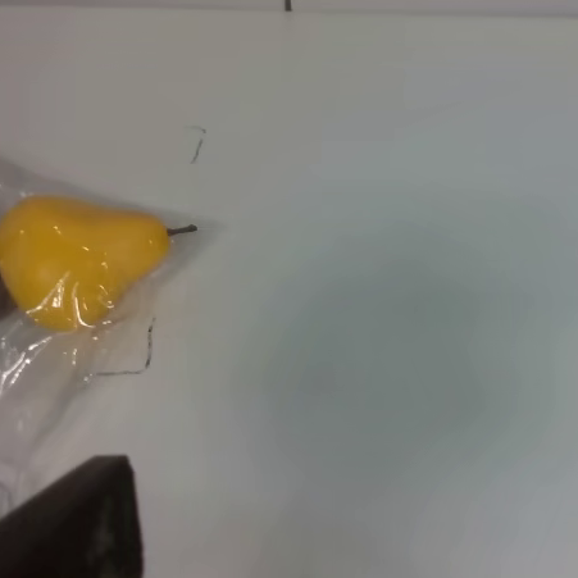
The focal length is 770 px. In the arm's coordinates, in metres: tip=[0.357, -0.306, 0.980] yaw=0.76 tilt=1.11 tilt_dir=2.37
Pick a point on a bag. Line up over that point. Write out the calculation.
Bag: pixel (45, 345)
Spot straight below the gripper: below the image
Gap right in the image ≈ -0.227 m
Gap up in the image ≈ 0.228 m
Image right, in the arm's axes = (cos(yaw), sin(yaw)) = (cos(0.76), sin(0.76)) = (0.725, 0.689)
Image up, in the arm's axes = (-sin(yaw), cos(yaw)) = (-0.689, 0.725)
Move = gap right × image right + gap up × image up = -0.227 × (0.725, 0.689) + 0.228 × (-0.689, 0.725) = (-0.322, 0.009) m
Target = tip + move = (0.357, -0.306) + (-0.322, 0.009) = (0.035, -0.297) m
Distance to move = √((-0.322)² + 0.009²) = 0.322 m
Lined up before moving (within 0.02 m)? 0.322 ≥ 0.02, so no
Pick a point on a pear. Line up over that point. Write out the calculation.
Pear: pixel (74, 255)
Spot straight below the gripper: below the image
Gap right in the image ≈ -0.197 m
Gap up in the image ≈ 0.251 m
Image right, in the arm's axes = (cos(yaw), sin(yaw)) = (cos(0.76), sin(0.76)) = (0.725, 0.689)
Image up, in the arm's axes = (-sin(yaw), cos(yaw)) = (-0.689, 0.725)
Move = gap right × image right + gap up × image up = -0.197 × (0.725, 0.689) + 0.251 × (-0.689, 0.725) = (-0.316, 0.046) m
Target = tip + move = (0.357, -0.306) + (-0.316, 0.046) = (0.041, -0.260) m
Distance to move = √((-0.316)² + 0.046²) = 0.319 m
Lined up before moving (within 0.02 m)? 0.319 ≥ 0.02, so no
